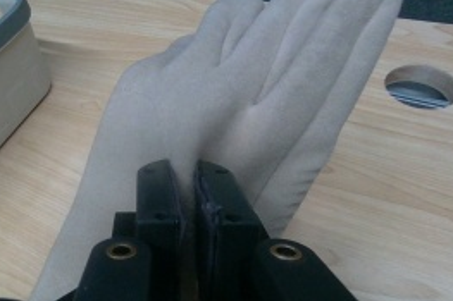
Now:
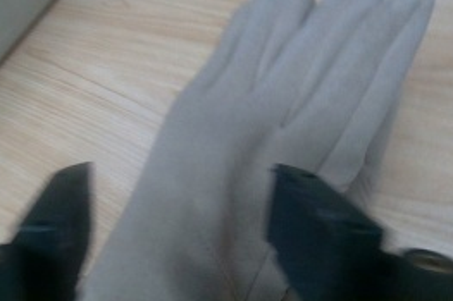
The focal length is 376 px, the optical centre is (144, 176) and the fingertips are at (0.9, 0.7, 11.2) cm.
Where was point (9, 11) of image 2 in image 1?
[8, 112]
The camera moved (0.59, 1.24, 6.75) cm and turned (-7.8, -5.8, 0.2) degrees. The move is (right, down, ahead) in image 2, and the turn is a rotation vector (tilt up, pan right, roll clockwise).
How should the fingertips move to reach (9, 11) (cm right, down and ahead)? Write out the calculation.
Same point in image 1: (8, 112)
Lens distortion: small
Without the rotation = (8, 112) rotated by (7.8, 5.8, -0.2) degrees = (46, 61)
Disparity in y = 61 - 11 = 50 px
Pixels from centre = 61 - 176 = -115 px
Depth = (focal length · move down - pixels from centre · move ahead) / disparity = (376 · 1.24 - (-115) · 6.75) / 50 = (466.24 - (-776.25)) / 50 = 1242.49 / 50 = 24.8 cm
Right of the camera ≈ -9.0 cm
Down from the camera ≈ -11.0 cm
From the fingertips = (right, down, depth) - fingertips = (-9.0, -11.0, 24.8) - (0.9, 0.7, 11.2) = (-9.9, -11.7, 13.6) cm
Between the fingers? no
